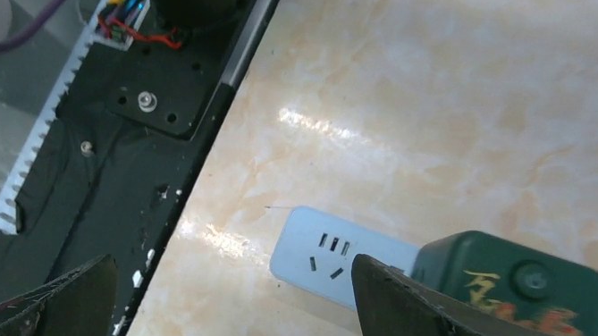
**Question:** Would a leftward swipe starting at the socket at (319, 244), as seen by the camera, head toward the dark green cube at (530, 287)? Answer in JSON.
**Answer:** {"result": "no"}

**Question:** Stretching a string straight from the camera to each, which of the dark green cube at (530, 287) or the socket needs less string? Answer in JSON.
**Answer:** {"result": "the dark green cube"}

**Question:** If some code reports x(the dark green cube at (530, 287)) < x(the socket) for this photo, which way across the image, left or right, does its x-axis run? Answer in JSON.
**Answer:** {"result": "left"}

